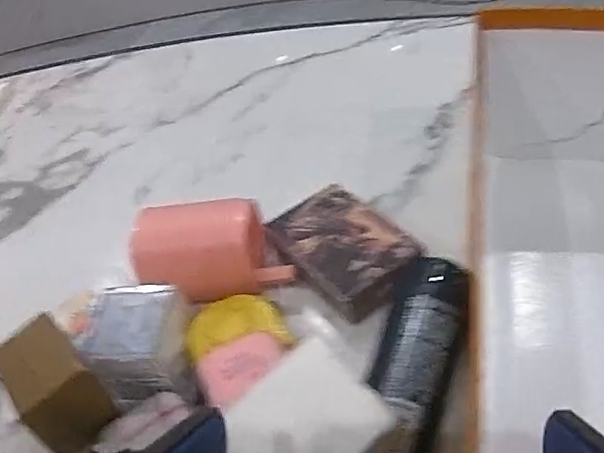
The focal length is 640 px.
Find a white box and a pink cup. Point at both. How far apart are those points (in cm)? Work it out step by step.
White box: at (296, 444), depth ≈ 22.6 cm
Pink cup: at (198, 248), depth ≈ 33.9 cm
Offset in the image plane ≈ 10.3 cm
Depth offset = 33.9 - 22.6 = 11.3 cm
Distance = sqrt(offset in the image plane^2 + depth offset^2) = sqrt(10.3^2 + 11.3^2) = 15.3 cm
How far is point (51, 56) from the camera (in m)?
1.82
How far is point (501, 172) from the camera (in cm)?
41.8
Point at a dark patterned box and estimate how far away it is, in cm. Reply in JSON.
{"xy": [344, 248], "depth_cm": 35.7}
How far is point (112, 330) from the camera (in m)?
0.31
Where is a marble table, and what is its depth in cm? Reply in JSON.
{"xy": [228, 106], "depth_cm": 53.7}
